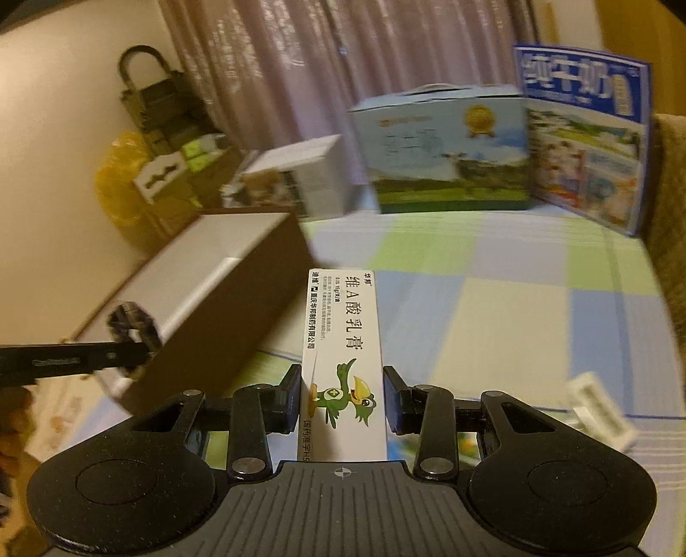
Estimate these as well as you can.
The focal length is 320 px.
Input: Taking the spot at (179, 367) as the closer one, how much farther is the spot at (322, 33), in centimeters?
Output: 72.3 centimeters
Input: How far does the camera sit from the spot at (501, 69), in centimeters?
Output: 86.7 centimeters
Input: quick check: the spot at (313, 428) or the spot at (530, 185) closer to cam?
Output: the spot at (313, 428)
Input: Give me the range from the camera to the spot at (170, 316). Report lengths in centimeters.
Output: 51.0 centimeters
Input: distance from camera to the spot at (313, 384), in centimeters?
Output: 12.1 centimeters
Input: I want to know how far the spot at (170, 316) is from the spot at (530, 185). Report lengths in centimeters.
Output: 66.6 centimeters
